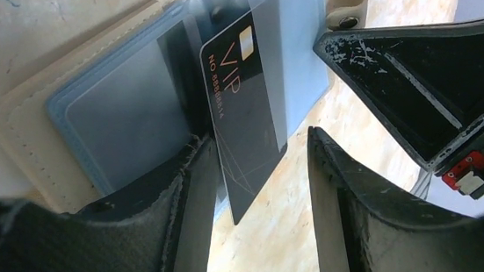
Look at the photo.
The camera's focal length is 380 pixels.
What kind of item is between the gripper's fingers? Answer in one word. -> Card
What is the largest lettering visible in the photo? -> The largest lettering reads "VIP".
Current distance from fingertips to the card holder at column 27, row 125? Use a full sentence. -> Distance from the claw tips to the card holder at column 27, row 125 is estimated at 3.2 inches.
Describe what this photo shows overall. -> Two black gripper fingers reach in from the bottom of the view, with a black VIP card between them. Behind it is a pale blue, box-like object with a cream edge, resting on a light speckled surface. A black, wedge-shaped object with a bit of red is at the right.
